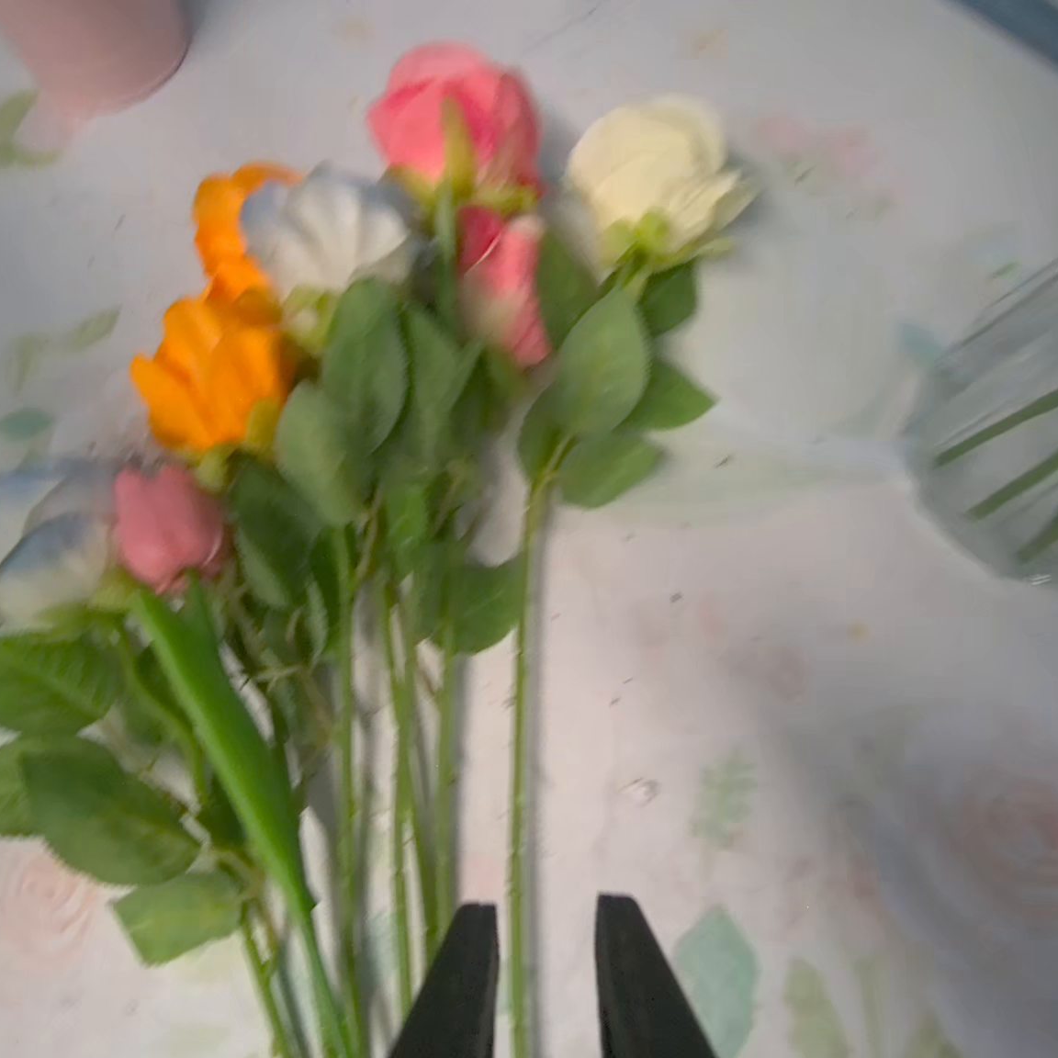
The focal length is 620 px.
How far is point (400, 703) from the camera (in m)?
0.241
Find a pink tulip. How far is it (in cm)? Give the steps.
Position in the image: (170, 518)
Edges: (165, 466), (174, 586)
Span in pixels = √((174 − 165)² + (586 − 466)²) = 120 px
Physical span ≈ 4.2 cm
Distance from the camera = focal length × physical span / span in pixels = 620 × 4.2 / 120 = 21.7 cm
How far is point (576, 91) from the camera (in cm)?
34.3
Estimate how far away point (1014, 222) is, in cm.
31.0
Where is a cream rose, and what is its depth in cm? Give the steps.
Position in the image: (647, 158)
Edges: (589, 209), (725, 142)
Span in pixels = √((725 − 589)² + (209 − 142)²) = 152 px
Physical span ≈ 6.2 cm
Distance from the camera = focal length × physical span / span in pixels = 620 × 6.2 / 152 = 25.3 cm
